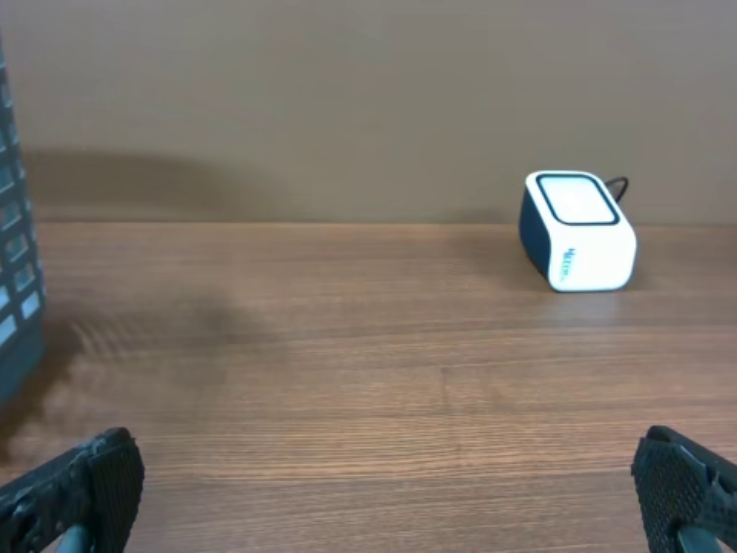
| depth reading for the spot at (714, 300) | 18.8 inches |
| line length the spot at (647, 489) to the spot at (358, 23) | 20.6 inches |
| the spot at (647, 489)/the spot at (475, 182) farther from lens | the spot at (475, 182) |
